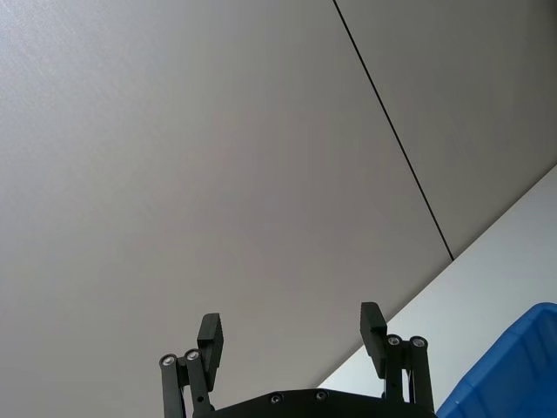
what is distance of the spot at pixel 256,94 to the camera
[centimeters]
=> Roughly 43.4 centimeters from the viewpoint.
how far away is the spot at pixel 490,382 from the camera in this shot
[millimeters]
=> 314 millimeters from the camera.
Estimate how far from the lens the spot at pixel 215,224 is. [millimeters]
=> It's roughly 424 millimeters from the lens.
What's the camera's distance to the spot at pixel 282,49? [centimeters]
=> About 44.4 centimeters from the camera.
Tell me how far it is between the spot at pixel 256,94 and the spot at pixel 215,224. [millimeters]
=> My estimate is 171 millimeters.
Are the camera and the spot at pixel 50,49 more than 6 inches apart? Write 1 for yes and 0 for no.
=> 1
